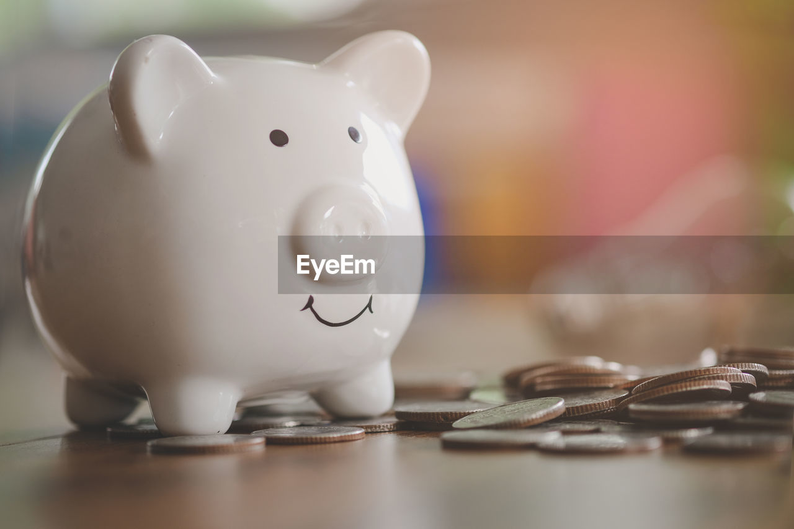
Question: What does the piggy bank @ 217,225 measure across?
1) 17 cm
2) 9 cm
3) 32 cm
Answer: 2)

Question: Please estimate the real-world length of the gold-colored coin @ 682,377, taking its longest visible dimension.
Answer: 2 cm

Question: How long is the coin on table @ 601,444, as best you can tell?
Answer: 2 cm

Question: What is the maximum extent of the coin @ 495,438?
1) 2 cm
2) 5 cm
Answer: 1)

